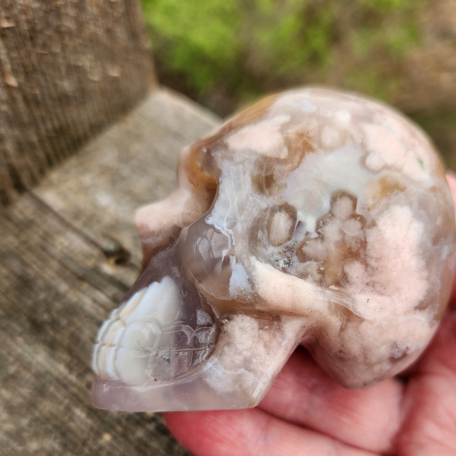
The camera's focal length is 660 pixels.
> How wide does the carved stone skull @ (284, 257) measure?
2.1 inches
> Say the depth of the carved stone skull @ (284, 257).
4.7 inches
